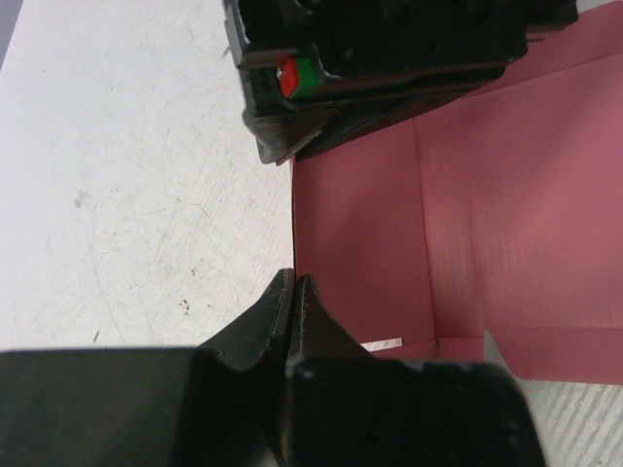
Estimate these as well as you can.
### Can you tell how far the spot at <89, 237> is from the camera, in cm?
I'd estimate 34.6 cm.

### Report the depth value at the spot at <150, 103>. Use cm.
The depth is 32.1 cm.

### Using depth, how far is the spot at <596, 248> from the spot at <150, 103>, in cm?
I get 32.4 cm.

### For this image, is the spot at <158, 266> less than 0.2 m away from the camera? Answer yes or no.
no

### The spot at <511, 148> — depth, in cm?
Depth: 18.0 cm.

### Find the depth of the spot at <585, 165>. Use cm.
That's 16.5 cm.

